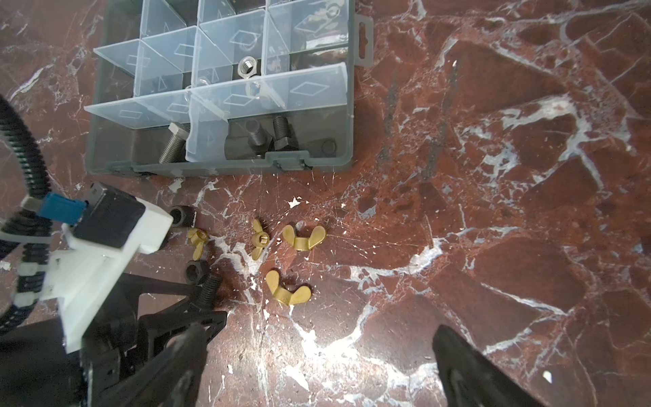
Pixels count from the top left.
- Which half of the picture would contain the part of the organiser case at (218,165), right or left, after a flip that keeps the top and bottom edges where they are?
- right
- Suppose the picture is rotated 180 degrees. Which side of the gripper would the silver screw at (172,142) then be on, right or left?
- right
